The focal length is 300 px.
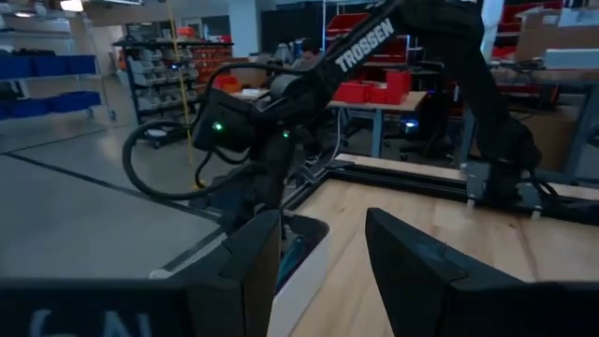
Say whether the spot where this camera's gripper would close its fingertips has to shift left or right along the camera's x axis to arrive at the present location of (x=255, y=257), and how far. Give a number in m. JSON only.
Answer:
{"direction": "left", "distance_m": 0.020}

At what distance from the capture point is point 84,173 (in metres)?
3.044

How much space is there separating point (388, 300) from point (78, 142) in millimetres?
4964

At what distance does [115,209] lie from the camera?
2.376 m

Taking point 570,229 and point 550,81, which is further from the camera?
point 550,81

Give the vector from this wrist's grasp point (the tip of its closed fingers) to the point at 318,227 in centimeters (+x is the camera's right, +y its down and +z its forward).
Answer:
(1.2, 5.3, 27.9)

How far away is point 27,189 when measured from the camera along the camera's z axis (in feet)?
8.922

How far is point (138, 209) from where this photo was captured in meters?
2.373

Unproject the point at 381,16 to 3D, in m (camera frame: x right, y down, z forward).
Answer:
(0.102, -0.199, 0.387)

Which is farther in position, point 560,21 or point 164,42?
point 164,42

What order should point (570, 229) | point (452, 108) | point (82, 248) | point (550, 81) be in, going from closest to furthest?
point (570, 229)
point (550, 81)
point (82, 248)
point (452, 108)

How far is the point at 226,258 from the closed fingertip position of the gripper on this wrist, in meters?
0.050

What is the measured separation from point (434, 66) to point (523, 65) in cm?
114.7

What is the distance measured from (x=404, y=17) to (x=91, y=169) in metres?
3.592

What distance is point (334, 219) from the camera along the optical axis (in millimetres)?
560

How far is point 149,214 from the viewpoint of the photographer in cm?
227.9

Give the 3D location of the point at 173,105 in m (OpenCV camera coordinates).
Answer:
(-1.700, -0.879, 4.008)

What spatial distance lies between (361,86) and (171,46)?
288.8 centimetres

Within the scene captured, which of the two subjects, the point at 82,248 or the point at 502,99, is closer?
the point at 502,99

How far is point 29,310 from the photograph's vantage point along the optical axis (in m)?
0.034

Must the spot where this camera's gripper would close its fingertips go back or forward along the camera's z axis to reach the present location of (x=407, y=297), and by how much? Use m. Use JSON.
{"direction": "back", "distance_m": 0.033}

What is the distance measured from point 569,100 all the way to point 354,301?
2255 millimetres

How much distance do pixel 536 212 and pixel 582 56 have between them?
64.30 inches

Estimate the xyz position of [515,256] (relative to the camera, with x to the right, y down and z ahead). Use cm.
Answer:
(32.4, 12.8, 45.6)

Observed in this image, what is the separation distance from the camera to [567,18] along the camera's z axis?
1.738 m

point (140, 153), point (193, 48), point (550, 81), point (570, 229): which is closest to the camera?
point (570, 229)

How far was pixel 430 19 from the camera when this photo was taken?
40.7 cm
